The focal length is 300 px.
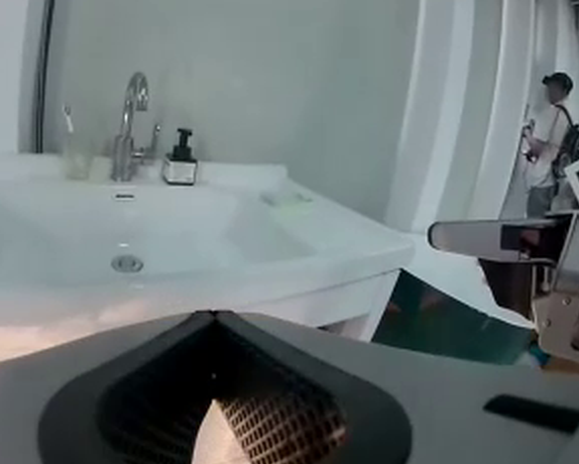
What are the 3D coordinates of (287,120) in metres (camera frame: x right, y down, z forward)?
(0.003, -0.405, 1.072)

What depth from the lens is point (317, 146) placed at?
1199mm

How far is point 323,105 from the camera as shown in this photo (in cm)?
113.7

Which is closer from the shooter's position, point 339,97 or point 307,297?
point 307,297

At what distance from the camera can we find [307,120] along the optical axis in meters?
1.121

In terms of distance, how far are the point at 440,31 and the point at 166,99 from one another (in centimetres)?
131.2

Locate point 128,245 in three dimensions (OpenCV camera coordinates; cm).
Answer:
(-36.5, 4.3, 64.4)

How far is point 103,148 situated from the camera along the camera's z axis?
0.759 meters

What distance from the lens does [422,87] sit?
53.73 inches

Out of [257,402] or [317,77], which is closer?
[257,402]

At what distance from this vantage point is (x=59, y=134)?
67.0cm

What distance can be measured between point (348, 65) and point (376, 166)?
0.500 m

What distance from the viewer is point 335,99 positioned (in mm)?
1160

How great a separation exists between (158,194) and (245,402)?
652mm

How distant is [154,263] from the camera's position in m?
0.633

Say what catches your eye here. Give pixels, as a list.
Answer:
- person (547,126)

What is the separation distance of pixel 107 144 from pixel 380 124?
3.782 feet

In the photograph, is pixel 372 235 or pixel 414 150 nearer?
pixel 372 235
